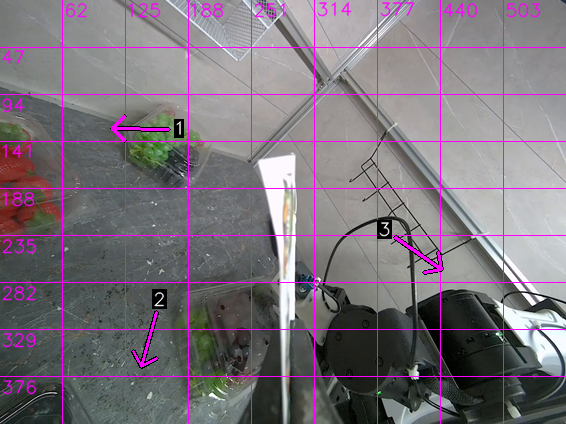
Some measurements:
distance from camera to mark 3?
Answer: The camera is 68.4cm from mark 3.
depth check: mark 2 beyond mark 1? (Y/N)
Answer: N
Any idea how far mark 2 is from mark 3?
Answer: About 74.5cm apart.
